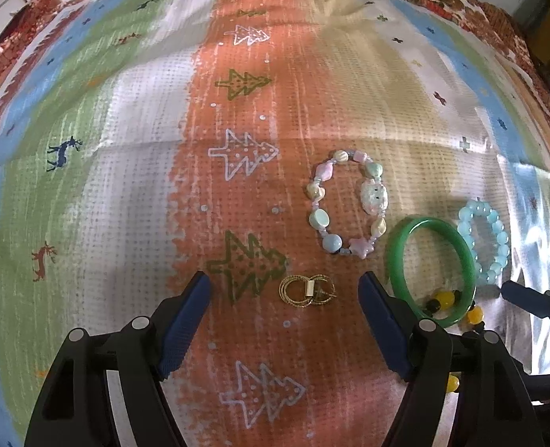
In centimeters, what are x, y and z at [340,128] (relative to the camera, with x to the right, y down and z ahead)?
(4.5, -6.6, 15.6)

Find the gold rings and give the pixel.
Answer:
(307, 290)

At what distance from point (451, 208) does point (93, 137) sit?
27.1cm

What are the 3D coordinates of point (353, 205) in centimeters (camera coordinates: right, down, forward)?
(4.6, -1.1, 13.9)

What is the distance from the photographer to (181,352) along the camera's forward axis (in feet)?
0.257

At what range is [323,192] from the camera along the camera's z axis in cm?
13.9

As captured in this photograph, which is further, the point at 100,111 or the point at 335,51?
the point at 335,51

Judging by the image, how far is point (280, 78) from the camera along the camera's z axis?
168mm

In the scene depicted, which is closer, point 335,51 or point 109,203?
point 109,203

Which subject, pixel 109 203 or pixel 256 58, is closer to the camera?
pixel 109 203

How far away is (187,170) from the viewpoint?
0.136 metres

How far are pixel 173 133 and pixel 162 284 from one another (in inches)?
3.75

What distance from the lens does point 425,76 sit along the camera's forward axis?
0.193 meters

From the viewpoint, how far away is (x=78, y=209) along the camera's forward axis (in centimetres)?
11.8

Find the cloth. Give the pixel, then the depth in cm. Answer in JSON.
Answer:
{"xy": [121, 190], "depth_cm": 12.7}

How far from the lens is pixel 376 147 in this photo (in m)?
0.154

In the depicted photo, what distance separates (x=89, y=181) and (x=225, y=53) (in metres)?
0.150

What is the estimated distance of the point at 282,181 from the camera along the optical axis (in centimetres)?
14.1
